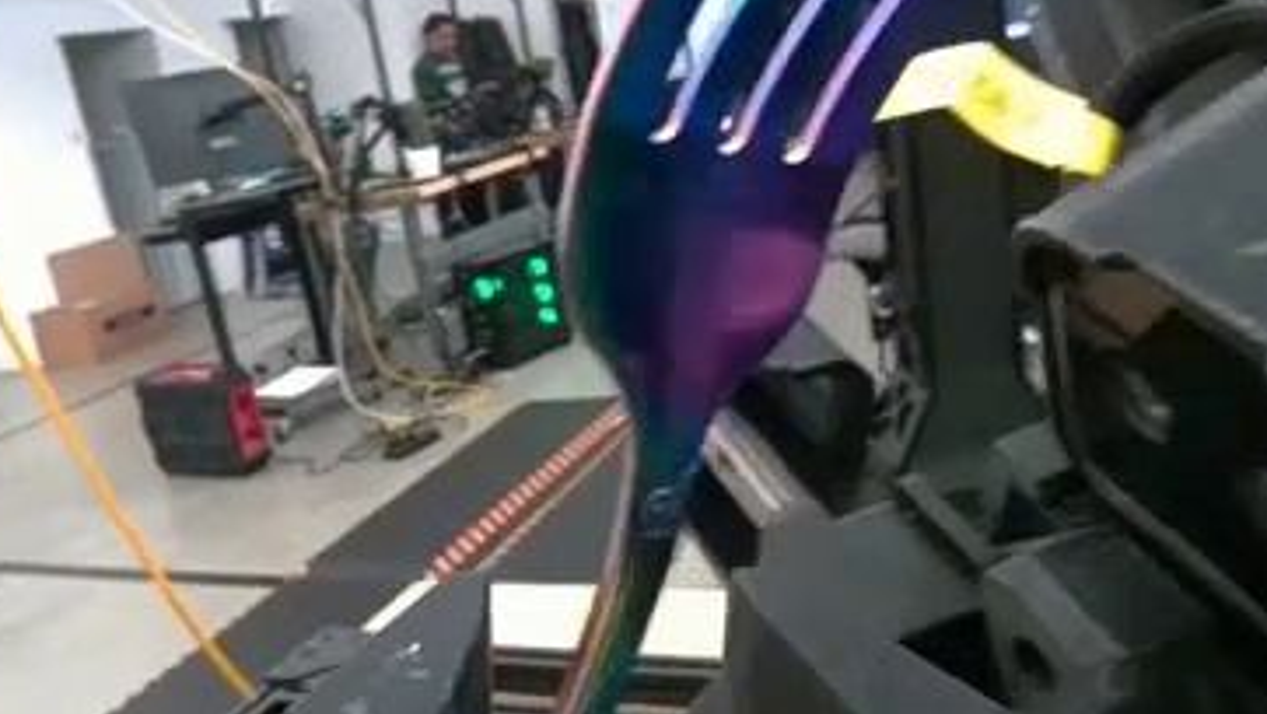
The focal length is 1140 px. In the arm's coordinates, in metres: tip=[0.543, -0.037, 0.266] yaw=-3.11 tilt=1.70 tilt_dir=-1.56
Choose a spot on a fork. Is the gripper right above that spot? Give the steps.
Fork: pixel (736, 134)
Where the gripper would land: (621, 639)
Offset right in the image ≈ 0.017 m
Offset up in the image ≈ -0.007 m (measured parallel to the ground, though from here the point appears above the landing spot)
Image right, in the arm's axes = (cos(yaw), sin(yaw)) = (cos(-3.11), sin(-3.11)) = (-1.000, -0.032)
Image up, in the arm's axes = (-sin(yaw), cos(yaw)) = (0.032, -1.000)
Move = offset right × image right + offset up × image up = 0.017 × (-1.000, -0.032) + (-0.007) × (0.032, -1.000) = (-0.017, 0.006) m
Goal = tip + move = (0.543, -0.037) + (-0.017, 0.006) = (0.526, -0.031) m
Length of the move = √((-0.017)² + 0.006²) = 0.018 m
Lined up (within 0.02 m)? 0.018 < 0.02, so yes
